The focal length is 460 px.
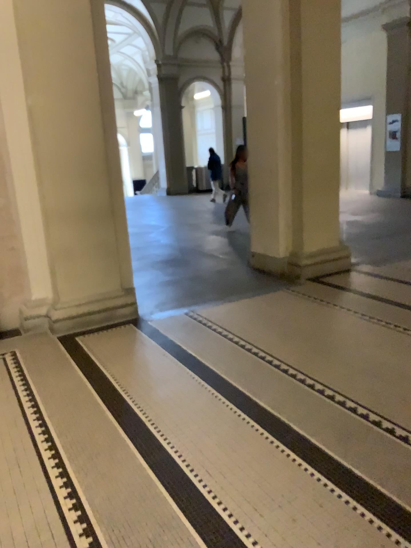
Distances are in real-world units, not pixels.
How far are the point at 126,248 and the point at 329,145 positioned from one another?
97.2 inches

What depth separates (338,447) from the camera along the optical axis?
2.15 meters

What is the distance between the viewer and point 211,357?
3.20m

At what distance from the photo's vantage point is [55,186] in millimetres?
3650

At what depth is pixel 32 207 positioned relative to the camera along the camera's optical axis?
3.81 metres

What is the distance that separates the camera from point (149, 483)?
1983 mm

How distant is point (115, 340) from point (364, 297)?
2263 millimetres

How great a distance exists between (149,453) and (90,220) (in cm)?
226

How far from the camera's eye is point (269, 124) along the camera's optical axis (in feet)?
16.3

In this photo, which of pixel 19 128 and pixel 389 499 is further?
pixel 19 128

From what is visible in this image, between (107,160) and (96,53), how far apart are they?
84cm

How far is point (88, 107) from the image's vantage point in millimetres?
3705

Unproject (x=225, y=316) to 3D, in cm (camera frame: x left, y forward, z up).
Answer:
(-16, 400, -39)

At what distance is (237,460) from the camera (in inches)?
82.8

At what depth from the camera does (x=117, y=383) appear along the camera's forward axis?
114 inches

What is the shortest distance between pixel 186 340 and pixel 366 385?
1.39 meters

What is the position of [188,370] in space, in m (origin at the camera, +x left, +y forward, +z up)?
(0.12, 3.02, -0.64)

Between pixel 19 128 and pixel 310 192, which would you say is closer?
pixel 19 128

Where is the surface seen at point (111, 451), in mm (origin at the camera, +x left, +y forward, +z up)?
(457, 2217, -863)

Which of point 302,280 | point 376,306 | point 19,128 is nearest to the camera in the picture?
point 19,128

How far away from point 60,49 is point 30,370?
2.39m

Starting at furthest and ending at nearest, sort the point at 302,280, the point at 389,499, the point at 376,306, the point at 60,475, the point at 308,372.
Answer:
1. the point at 302,280
2. the point at 376,306
3. the point at 308,372
4. the point at 60,475
5. the point at 389,499
